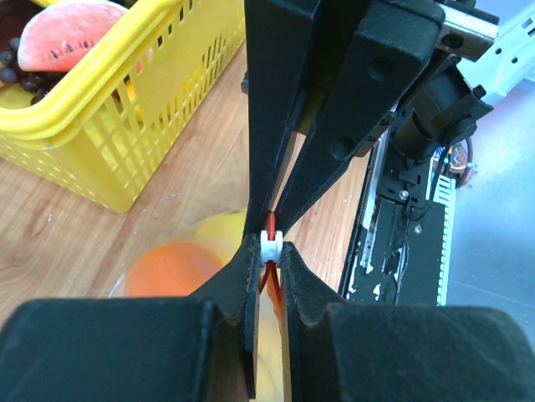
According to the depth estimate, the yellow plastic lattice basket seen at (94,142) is 0.233 m from the camera.
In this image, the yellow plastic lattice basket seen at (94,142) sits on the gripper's left.
